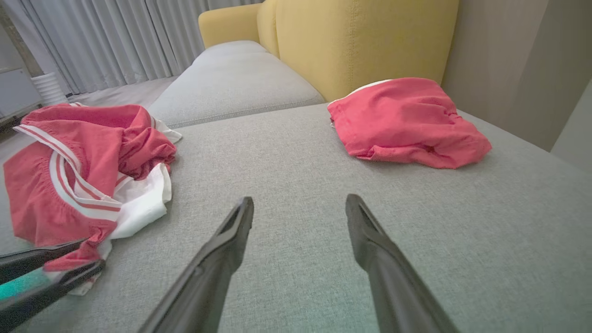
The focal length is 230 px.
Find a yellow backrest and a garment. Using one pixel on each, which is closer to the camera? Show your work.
Yellow backrest: pixel (354, 43), depth ≈ 53.8 cm
Garment: pixel (397, 120), depth ≈ 25.4 cm
Compare the depths: 25.4 < 53.8
Closer to the camera: garment
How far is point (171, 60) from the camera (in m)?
3.12
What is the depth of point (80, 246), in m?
0.18
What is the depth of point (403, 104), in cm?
26.3
